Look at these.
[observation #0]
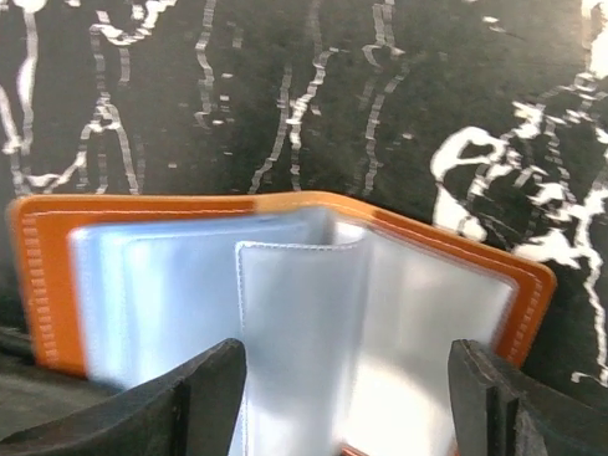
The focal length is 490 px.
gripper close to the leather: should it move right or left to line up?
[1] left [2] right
1
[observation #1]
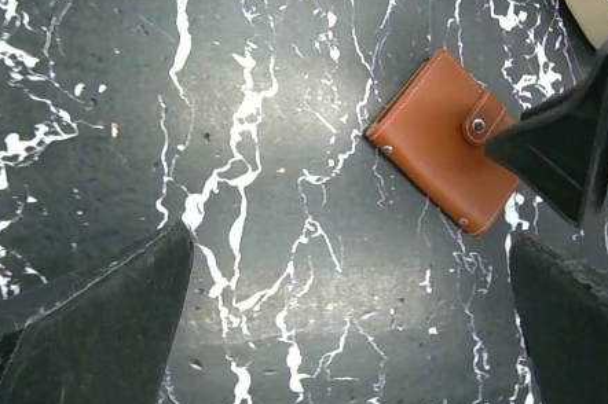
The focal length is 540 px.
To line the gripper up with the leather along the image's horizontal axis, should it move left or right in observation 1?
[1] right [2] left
1
